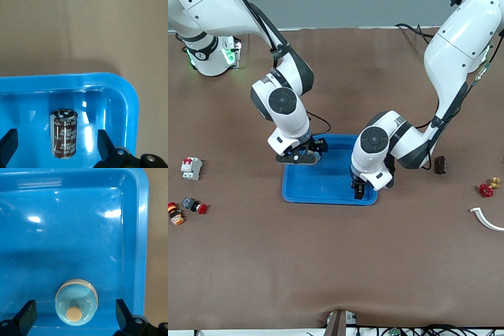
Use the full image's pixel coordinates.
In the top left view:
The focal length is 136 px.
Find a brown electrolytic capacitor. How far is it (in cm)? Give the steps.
Location: (65, 133)
Endpoints: (63, 109), (63, 158)
Size in the image = 158 − 109 = 49 px
Physical size ≈ 5.2 cm
Distance = focal length × physical size / size in the image = 136 × 5.2 / 49 = 14.4 cm
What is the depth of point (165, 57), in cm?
15.0
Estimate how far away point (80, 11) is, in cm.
14.1
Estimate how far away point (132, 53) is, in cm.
15.0
